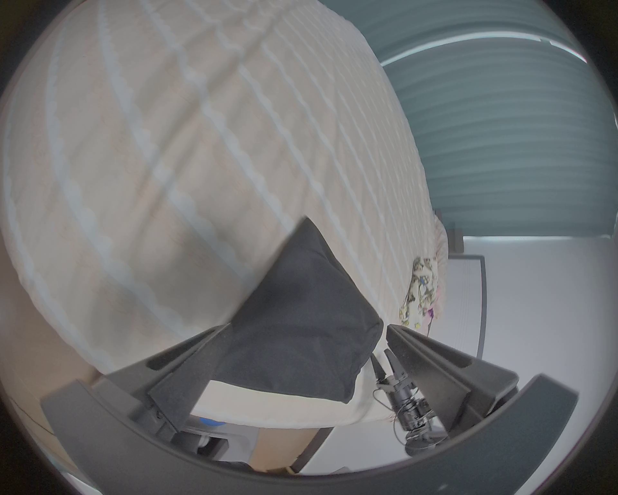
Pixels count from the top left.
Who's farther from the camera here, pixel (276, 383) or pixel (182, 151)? pixel (276, 383)
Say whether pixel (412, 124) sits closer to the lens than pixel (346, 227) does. no
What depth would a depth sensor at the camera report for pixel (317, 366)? 8.0 inches
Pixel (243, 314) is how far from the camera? 5.6 inches
